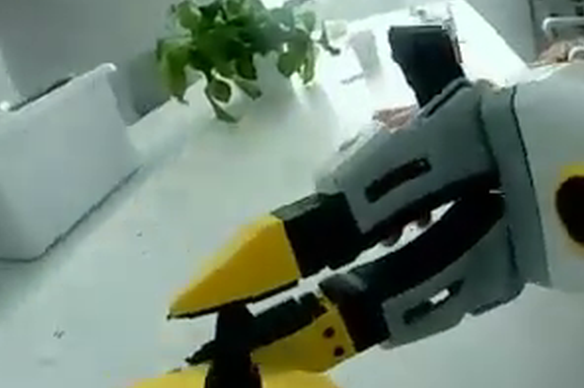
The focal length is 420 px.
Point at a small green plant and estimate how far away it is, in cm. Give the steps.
Pixel: (227, 28)
Opposite edges: (163, 80), (306, 7)
Size in pixels = √((306 - 163)² + (80 - 7)²) = 161 px
Real size ≈ 38.2 cm
Distance from the camera = focal length · real size / size in pixels = 420 · 38.2 / 161 = 99.7 cm
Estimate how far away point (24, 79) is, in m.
3.78
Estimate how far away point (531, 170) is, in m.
0.11
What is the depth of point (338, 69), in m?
1.09
